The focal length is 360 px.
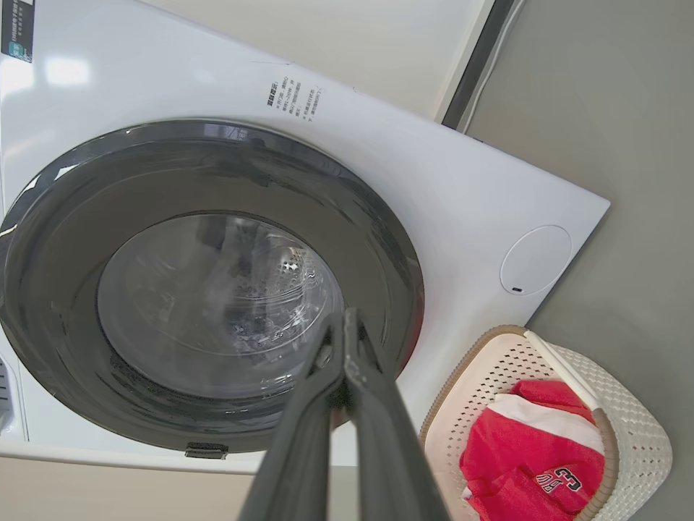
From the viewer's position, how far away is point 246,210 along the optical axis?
345 millimetres

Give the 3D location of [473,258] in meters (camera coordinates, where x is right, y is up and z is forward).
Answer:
(0.159, 0.002, 0.450)

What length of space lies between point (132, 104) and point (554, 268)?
52.6 cm

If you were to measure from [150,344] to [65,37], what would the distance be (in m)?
0.339

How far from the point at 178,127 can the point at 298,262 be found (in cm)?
20.6

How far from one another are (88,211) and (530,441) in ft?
1.875

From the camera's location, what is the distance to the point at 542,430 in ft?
1.513

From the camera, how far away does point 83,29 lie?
0.277m

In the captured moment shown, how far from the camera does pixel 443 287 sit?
46.5 cm

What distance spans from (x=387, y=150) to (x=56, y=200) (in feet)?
1.016

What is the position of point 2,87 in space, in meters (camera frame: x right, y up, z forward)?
(-0.300, 0.151, 0.287)

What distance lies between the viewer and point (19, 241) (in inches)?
12.12

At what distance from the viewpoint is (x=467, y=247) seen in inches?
17.32

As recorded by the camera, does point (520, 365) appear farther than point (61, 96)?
Yes

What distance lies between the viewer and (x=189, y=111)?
32.0 cm

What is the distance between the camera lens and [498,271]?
0.468 meters

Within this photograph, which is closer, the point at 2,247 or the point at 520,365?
the point at 2,247

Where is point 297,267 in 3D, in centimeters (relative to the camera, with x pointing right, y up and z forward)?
(-6.4, -0.9, 45.2)

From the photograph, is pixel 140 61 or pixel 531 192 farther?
pixel 531 192

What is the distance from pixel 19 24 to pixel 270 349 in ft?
1.434

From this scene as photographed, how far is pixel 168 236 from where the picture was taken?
37.9 cm
